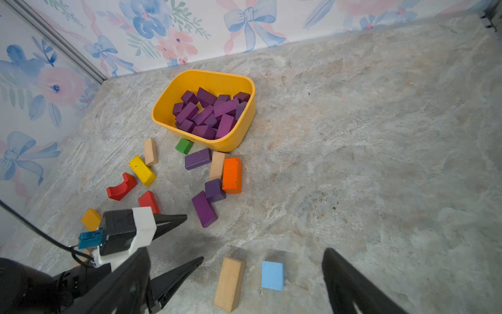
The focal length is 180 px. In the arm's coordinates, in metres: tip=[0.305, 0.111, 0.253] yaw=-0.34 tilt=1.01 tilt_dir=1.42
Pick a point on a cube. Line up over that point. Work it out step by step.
Cube: at (214, 189)
Going straight down, the gripper lands at: (280, 263)
Offset right in the picture ≈ -0.118 m
Offset up in the picture ≈ 0.120 m
Picture right, in the arm's axes = (cos(yaw), sin(yaw)) = (cos(-0.34), sin(-0.34)) = (0.943, -0.333)
Picture up, in the arm's axes = (-sin(yaw), cos(yaw)) = (0.333, 0.943)
Move = offset right × picture right + offset up × picture up = -0.118 × (0.943, -0.333) + 0.120 × (0.333, 0.943) = (-0.071, 0.152) m
New position = tip + move = (0.305, 0.111) + (-0.071, 0.152) = (0.234, 0.263) m
Distance to move = √((-0.071)² + 0.152²) = 0.168 m
Lined up before the move (within 0.02 m)? 0.168 ≥ 0.02, so no
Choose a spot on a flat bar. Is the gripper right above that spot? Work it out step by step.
Flat bar: at (205, 209)
Going straight down, the gripper lands at: (280, 263)
Offset right in the picture ≈ -0.143 m
Offset up in the picture ≈ 0.089 m
Picture right, in the arm's axes = (cos(yaw), sin(yaw)) = (cos(-0.34), sin(-0.34)) = (0.943, -0.333)
Picture up, in the arm's axes = (-sin(yaw), cos(yaw)) = (0.333, 0.943)
Move = offset right × picture right + offset up × picture up = -0.143 × (0.943, -0.333) + 0.089 × (0.333, 0.943) = (-0.105, 0.132) m
New position = tip + move = (0.305, 0.111) + (-0.105, 0.132) = (0.200, 0.243) m
Distance to move = √((-0.105)² + 0.132²) = 0.169 m
Lined up (within 0.02 m)? 0.169 ≥ 0.02, so no
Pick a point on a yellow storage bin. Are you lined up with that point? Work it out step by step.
Yellow storage bin: at (233, 141)
Going straight down, the gripper lands at: (280, 263)
Offset right in the picture ≈ -0.074 m
Offset up in the picture ≈ 0.209 m
Picture right, in the arm's axes = (cos(yaw), sin(yaw)) = (cos(-0.34), sin(-0.34)) = (0.943, -0.333)
Picture up, in the arm's axes = (-sin(yaw), cos(yaw)) = (0.333, 0.943)
Move = offset right × picture right + offset up × picture up = -0.074 × (0.943, -0.333) + 0.209 × (0.333, 0.943) = (0.000, 0.222) m
New position = tip + move = (0.305, 0.111) + (0.000, 0.222) = (0.305, 0.333) m
Distance to move = √(0.000² + 0.222²) = 0.222 m
Lined up (within 0.02 m)? 0.222 ≥ 0.02, so no
